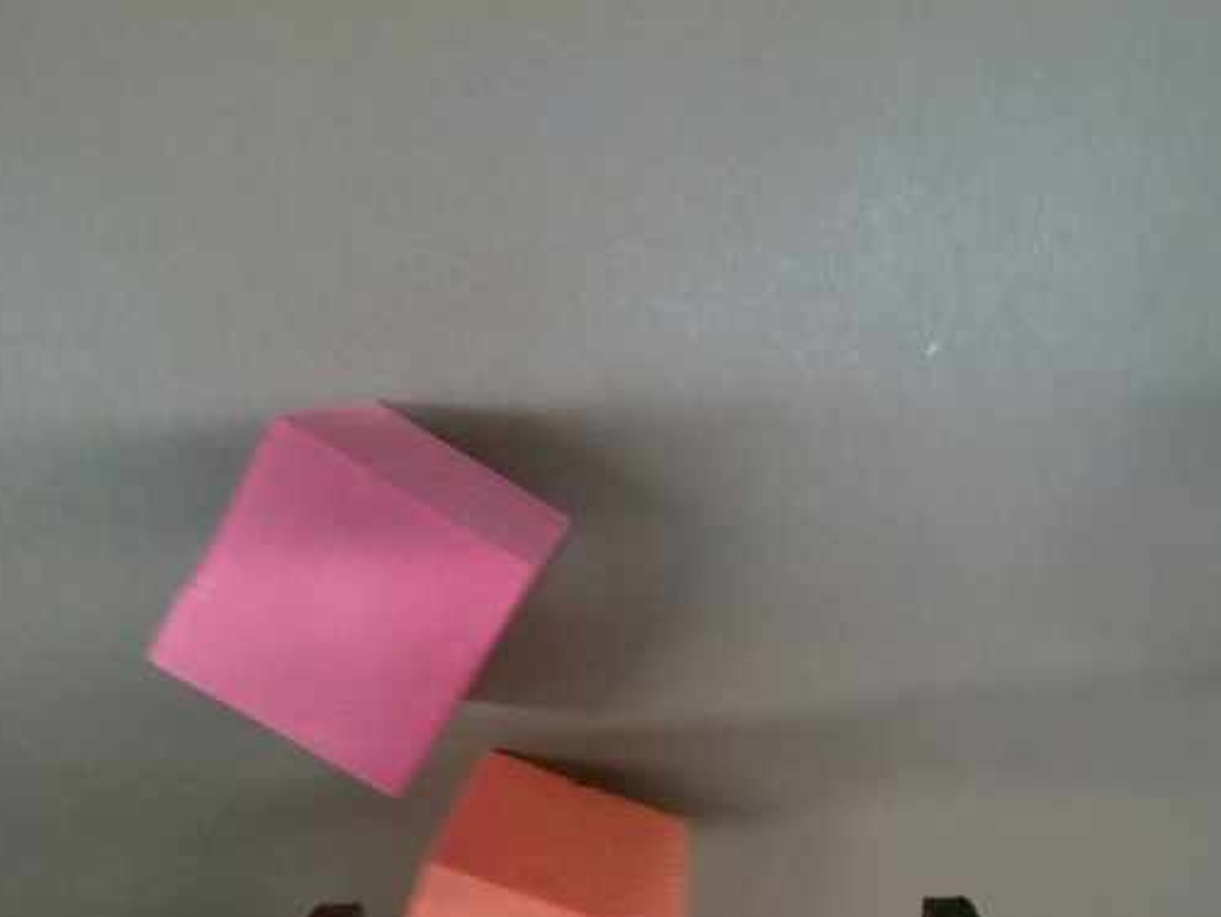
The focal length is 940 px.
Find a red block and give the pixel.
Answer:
(x=356, y=592)
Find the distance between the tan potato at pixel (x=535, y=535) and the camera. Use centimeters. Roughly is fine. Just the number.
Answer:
tan potato not found
